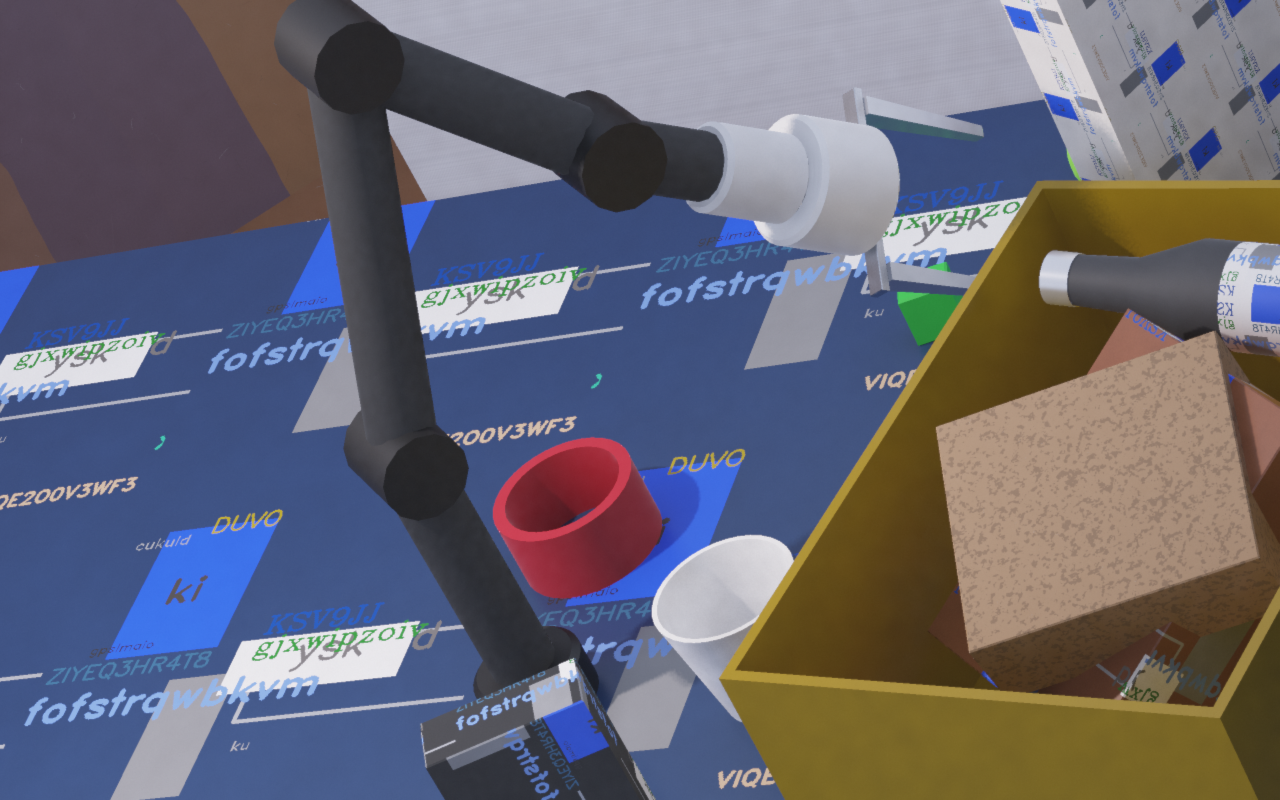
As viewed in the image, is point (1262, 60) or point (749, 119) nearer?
point (1262, 60)

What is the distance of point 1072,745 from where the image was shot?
7.567ft

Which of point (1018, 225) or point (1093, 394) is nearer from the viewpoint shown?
point (1093, 394)

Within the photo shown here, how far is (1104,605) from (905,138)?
742mm

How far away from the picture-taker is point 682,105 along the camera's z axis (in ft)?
13.30

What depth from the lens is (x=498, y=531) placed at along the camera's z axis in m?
2.90

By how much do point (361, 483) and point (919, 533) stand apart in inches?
22.40

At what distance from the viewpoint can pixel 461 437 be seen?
9.847 ft

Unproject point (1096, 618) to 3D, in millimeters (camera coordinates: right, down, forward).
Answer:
(234, 112, 2377)

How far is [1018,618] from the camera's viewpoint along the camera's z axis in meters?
2.39

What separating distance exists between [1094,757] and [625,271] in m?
0.84

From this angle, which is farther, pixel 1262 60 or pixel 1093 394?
pixel 1262 60

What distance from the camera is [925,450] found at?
100.40 inches

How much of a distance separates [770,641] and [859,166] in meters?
0.34

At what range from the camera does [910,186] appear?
301.1cm

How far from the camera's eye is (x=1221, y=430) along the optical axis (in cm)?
239.4

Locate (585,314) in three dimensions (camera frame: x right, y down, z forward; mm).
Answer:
(-36, -56, 3052)

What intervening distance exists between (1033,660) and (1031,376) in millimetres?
273

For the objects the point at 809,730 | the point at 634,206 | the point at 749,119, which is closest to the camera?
the point at 809,730

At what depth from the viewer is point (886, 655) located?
252.5 cm

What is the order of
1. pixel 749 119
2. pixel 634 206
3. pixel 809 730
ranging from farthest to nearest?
1. pixel 749 119
2. pixel 634 206
3. pixel 809 730

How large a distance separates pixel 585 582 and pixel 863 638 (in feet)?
1.11

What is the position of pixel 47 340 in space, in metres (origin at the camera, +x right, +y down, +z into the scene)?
(-0.423, -0.042, 3.313)
